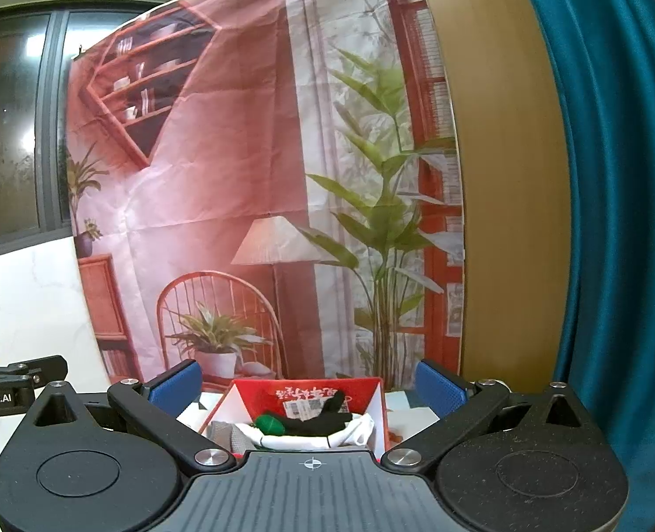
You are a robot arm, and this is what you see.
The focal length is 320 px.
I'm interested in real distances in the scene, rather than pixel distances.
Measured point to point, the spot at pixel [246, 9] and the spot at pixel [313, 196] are 61.7cm apart.
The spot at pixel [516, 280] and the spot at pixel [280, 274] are 64.3cm apart.
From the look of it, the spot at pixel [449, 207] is 79.4cm from the camera.
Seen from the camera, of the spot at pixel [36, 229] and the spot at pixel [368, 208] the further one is the spot at pixel [36, 229].
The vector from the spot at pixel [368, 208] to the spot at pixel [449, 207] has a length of 21.2cm.
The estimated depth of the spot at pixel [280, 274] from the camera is 88.6cm.
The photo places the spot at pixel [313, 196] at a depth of 83.0cm.
